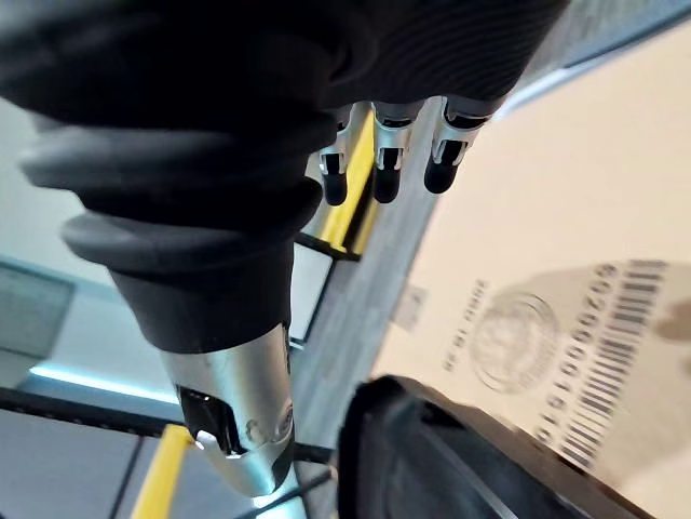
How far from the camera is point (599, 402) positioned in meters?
0.176

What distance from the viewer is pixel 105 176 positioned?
4.3 cm

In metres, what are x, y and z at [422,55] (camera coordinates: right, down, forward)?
(0.016, -0.041, 0.063)

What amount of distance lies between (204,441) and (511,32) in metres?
0.101

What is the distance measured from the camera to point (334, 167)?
0.158 m

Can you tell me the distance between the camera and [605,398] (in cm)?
17.4

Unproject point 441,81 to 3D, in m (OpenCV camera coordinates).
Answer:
(0.023, -0.041, 0.071)

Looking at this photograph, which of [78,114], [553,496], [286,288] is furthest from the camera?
[553,496]

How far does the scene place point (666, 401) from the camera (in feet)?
0.498

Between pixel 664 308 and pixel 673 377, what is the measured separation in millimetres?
34

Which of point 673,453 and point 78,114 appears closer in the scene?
point 78,114

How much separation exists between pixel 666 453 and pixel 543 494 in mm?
60

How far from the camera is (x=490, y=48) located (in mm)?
64

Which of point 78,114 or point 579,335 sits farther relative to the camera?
point 579,335

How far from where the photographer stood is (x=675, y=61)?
20.0cm

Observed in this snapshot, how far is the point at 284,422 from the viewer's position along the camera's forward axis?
73 mm

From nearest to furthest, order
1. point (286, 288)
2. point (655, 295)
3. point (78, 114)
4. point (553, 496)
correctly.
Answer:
point (78, 114) < point (286, 288) < point (553, 496) < point (655, 295)

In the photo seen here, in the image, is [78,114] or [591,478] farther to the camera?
[591,478]

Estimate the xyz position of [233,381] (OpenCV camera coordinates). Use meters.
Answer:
(-0.019, 0.020, 0.061)

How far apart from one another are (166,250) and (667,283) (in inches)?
8.94

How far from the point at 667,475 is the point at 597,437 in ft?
0.104

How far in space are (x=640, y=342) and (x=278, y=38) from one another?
21.8cm

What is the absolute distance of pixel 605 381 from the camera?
0.177m
